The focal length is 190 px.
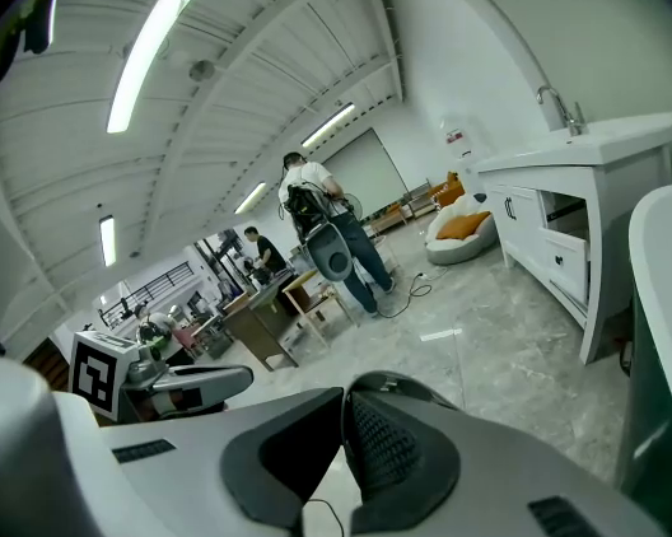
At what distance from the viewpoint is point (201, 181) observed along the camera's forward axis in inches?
117.84

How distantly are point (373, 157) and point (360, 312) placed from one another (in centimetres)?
441.7

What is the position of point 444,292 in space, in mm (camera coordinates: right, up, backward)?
(878, -176, -1407)

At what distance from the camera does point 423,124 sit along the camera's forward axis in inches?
142.37

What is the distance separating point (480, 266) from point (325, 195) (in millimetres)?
1456

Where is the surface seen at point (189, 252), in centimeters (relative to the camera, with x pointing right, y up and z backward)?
(-455.9, 59.7, -524.8)

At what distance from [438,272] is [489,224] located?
25.87 inches

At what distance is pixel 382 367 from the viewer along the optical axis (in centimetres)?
108.8

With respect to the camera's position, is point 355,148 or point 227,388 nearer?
point 227,388

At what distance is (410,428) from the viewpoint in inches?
2.14

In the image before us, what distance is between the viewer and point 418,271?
2.010m

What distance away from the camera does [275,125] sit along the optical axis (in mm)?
2953

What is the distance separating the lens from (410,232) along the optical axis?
373.4 cm

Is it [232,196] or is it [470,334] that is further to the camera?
[232,196]

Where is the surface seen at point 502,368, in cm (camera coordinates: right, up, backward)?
(75.3, -43.3, -62.0)

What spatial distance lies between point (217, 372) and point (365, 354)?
4.213 ft

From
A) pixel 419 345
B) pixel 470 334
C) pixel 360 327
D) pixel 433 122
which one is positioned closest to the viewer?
pixel 470 334

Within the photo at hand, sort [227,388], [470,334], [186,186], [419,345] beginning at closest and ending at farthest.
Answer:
1. [227,388]
2. [470,334]
3. [419,345]
4. [186,186]

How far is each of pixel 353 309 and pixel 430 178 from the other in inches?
154.92

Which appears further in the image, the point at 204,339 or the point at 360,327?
the point at 204,339

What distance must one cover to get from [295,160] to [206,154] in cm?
191.7

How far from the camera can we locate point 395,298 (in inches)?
70.19

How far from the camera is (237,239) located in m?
5.909
